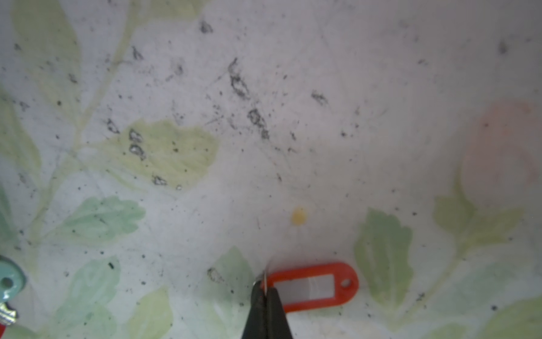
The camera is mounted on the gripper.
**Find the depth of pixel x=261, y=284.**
That's 0.098 meters.

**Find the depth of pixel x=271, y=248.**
That's 0.098 meters.

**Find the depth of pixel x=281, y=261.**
That's 0.099 meters.

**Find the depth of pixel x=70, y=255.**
That's 0.100 meters.

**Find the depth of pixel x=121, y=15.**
That's 0.081 meters.

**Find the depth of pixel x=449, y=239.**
That's 0.095 meters.

